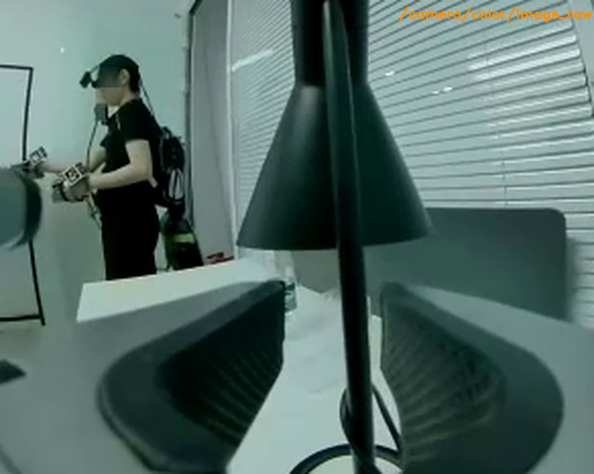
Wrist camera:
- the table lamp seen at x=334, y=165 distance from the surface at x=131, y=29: 242.1 cm
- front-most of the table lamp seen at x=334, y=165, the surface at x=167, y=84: The table lamp seen at x=334, y=165
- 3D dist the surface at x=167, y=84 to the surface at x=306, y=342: 200.6 cm
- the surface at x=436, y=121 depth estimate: 49.1 cm
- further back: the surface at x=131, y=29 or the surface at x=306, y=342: The surface at x=131, y=29
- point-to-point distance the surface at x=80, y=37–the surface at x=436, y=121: 234.7 cm
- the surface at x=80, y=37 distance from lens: 160.3 cm
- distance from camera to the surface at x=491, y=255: 43.0 cm
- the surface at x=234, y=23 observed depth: 111.3 cm
